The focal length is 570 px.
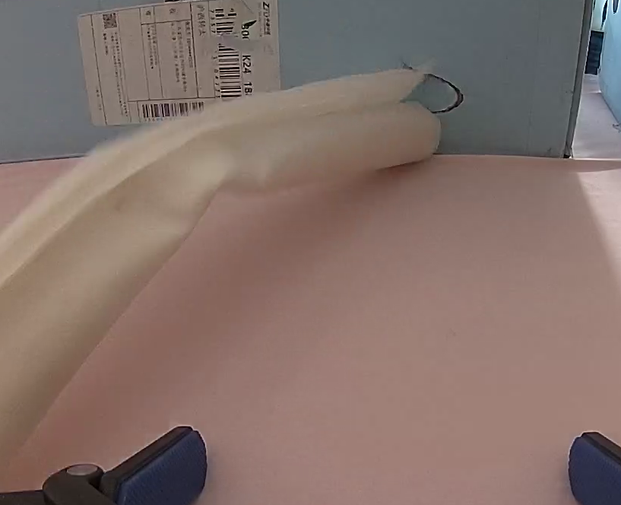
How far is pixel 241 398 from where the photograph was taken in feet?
0.56

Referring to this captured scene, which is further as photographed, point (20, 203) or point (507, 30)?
point (20, 203)

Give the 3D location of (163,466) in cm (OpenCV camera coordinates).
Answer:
(-3.2, 4.4, 11.2)

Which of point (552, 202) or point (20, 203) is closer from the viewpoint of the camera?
point (552, 202)

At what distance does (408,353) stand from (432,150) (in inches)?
6.13

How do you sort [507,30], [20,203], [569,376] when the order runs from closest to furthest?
[569,376] < [507,30] < [20,203]

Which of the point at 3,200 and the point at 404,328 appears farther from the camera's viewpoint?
the point at 3,200

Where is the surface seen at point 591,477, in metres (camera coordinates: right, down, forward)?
(0.066, 0.053, 0.116)

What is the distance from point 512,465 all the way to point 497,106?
216mm

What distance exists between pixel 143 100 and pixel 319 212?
0.489ft

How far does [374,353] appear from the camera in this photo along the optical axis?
185 millimetres

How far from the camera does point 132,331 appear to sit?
0.20m

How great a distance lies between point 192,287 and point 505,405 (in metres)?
0.13

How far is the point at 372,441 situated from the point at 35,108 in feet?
1.05

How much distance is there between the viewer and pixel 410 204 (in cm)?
26.9

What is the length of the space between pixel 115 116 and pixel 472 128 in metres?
0.22

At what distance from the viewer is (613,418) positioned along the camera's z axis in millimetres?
151

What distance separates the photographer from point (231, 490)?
14.4cm

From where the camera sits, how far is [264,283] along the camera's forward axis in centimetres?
22.3

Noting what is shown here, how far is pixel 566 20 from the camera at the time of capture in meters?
0.26

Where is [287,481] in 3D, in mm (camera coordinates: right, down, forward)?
(-7, 61, 145)

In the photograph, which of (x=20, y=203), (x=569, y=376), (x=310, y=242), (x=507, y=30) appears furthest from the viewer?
(x=20, y=203)

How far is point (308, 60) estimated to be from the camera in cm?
30.6
